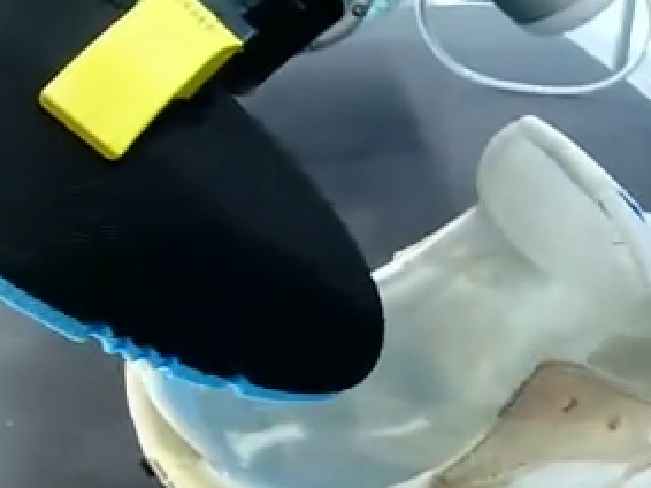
- Which one is deeper in the image, pixel 610,387 or pixel 518,42?
- Pixel 518,42
- Give me the depth of pixel 256,344.
- Around 3.3 inches
- How much extra distance from the camera does pixel 564,219 have compared with pixel 164,309?
- Around 1.1 inches
- Pixel 518,42 from pixel 256,344, distance?
- Around 28.2 inches
- Guess how far pixel 123,136 is from the lens.
- Around 3.3 inches
- depth of pixel 608,81
- Around 20.1 inches
